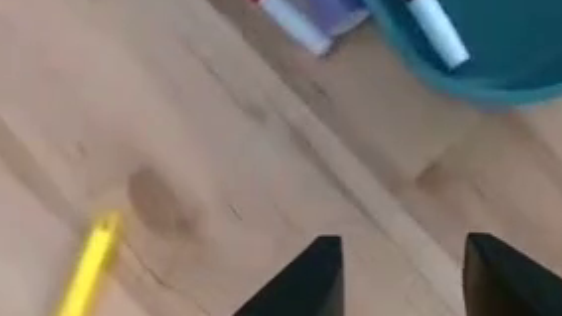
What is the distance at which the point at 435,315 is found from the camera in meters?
0.227

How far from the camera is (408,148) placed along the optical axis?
233 mm

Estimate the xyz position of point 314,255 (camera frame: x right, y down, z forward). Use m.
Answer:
(0.005, 0.014, 0.096)

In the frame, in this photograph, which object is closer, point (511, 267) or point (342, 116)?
point (511, 267)

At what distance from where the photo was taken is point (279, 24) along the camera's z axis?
23.8cm

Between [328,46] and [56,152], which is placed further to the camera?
[56,152]

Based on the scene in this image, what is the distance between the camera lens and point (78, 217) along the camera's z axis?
25.1cm

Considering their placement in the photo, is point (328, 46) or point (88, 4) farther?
point (88, 4)

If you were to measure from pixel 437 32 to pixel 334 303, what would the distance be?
0.515ft

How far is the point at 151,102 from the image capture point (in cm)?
25.1

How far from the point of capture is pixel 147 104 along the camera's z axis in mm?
251

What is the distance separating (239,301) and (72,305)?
59 millimetres

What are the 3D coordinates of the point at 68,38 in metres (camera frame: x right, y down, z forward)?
(-0.081, -0.046, 0.258)

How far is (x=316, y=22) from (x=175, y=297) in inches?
4.46

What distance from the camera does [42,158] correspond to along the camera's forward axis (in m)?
0.256

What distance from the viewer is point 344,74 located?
239 millimetres

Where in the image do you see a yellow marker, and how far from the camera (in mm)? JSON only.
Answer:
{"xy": [76, 311], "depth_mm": 240}

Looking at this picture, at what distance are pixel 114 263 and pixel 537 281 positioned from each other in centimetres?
19.2
